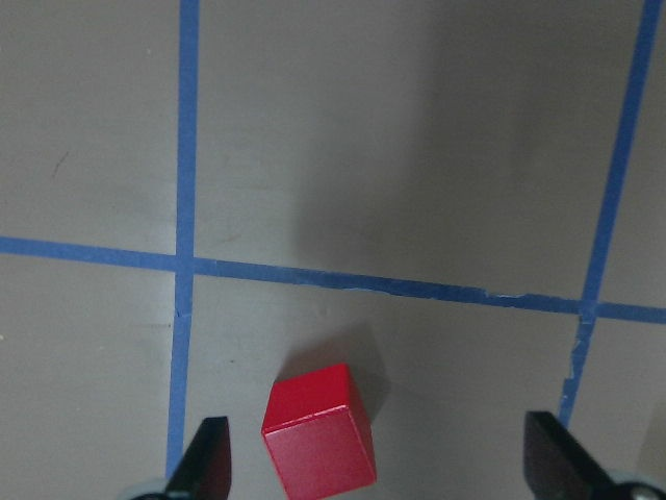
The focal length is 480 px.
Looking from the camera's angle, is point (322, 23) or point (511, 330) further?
point (511, 330)

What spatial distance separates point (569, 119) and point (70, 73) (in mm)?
264

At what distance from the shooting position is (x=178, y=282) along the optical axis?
27.7 centimetres

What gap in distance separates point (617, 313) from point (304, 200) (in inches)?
7.72

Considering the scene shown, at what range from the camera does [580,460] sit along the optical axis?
11.5cm

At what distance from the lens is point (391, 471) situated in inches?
12.15

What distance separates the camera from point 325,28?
0.247m

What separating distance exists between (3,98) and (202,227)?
12.1 cm

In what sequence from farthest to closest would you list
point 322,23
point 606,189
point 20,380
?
1. point 20,380
2. point 606,189
3. point 322,23

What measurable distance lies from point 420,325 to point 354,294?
0.145 feet

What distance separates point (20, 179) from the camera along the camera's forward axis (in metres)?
0.262

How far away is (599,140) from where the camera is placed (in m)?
0.261

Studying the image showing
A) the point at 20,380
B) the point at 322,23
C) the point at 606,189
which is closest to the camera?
the point at 322,23

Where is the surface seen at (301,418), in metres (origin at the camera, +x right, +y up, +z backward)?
(-0.018, -0.085, -0.247)

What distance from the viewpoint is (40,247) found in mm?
271

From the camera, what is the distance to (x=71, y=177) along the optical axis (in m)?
0.262

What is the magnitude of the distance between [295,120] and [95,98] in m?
0.105

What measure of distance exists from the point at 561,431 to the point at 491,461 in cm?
20.2

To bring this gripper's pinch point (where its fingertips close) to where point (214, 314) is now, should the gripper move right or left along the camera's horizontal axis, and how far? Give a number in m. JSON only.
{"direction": "left", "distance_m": 0.083}

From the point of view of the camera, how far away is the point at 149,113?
0.838 ft

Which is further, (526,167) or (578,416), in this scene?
(578,416)

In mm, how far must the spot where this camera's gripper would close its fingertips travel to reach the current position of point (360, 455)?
100

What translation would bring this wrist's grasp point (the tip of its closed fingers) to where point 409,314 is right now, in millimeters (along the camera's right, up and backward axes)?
(31, 21, -123)

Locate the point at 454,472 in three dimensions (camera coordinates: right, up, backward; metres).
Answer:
(0.076, -0.141, -0.309)

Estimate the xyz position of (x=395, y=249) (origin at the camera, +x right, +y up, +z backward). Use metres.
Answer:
(0.034, 0.001, -0.274)

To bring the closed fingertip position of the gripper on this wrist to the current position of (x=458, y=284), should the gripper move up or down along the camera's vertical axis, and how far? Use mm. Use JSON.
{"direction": "up", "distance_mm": 38}

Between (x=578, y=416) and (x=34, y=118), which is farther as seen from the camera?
(x=578, y=416)
